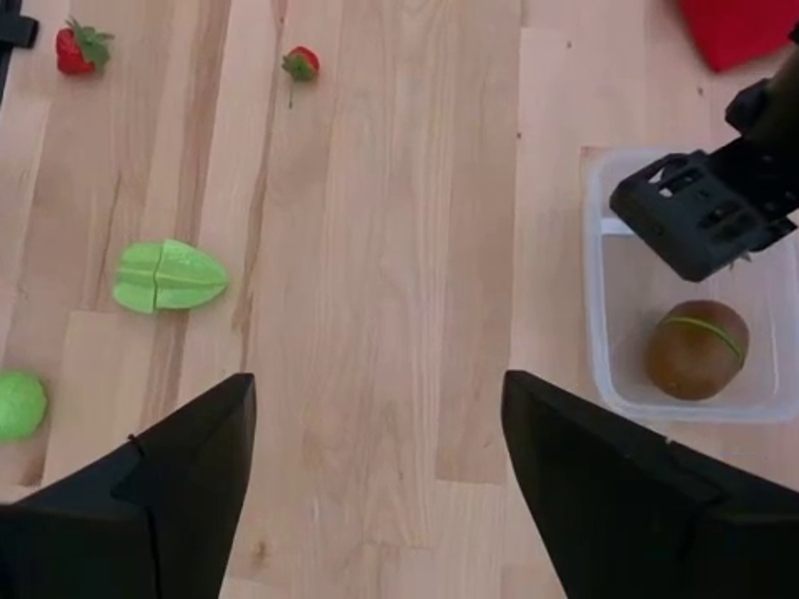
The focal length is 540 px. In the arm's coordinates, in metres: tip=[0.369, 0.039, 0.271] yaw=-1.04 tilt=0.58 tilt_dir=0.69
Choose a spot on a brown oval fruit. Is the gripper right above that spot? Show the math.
Brown oval fruit: pixel (698, 343)
Where the gripper would land: (378, 411)
Gap right in the picture ≈ 0.194 m
Gap up in the picture ≈ 0.039 m
Picture right, in the arm's axes = (cos(yaw), sin(yaw)) = (cos(-1.04), sin(-1.04)) = (0.506, -0.862)
Picture up, in the arm's axes = (-sin(yaw), cos(yaw)) = (0.862, 0.506)
Move = gap right × picture right + gap up × picture up = 0.194 × (0.506, -0.862) + 0.039 × (0.862, 0.506) = (0.132, -0.147) m
New position = tip + move = (0.369, 0.039) + (0.132, -0.147) = (0.501, -0.108) m
Length of the move = √(0.132² + (-0.147)²) = 0.198 m
Lined up (within 0.02 m)? 0.198 ≥ 0.02, so no
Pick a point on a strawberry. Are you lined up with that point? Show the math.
Strawberry: pixel (80, 40)
Where the gripper would land: (378, 411)
Gap right in the picture ≈ -0.224 m
Gap up in the picture ≈ 0.281 m
Picture right, in the arm's axes = (cos(yaw), sin(yaw)) = (cos(-1.04), sin(-1.04)) = (0.506, -0.862)
Picture up, in the arm's axes = (-sin(yaw), cos(yaw)) = (0.862, 0.506)
Move = gap right × picture right + gap up × picture up = -0.224 × (0.506, -0.862) + 0.281 × (0.862, 0.506) = (0.129, 0.335) m
New position = tip + move = (0.369, 0.039) + (0.129, 0.335) = (0.498, 0.374) m
Length of the move = √(0.129² + 0.335²) = 0.359 m
Lined up (within 0.02 m)? 0.359 ≥ 0.02, so no
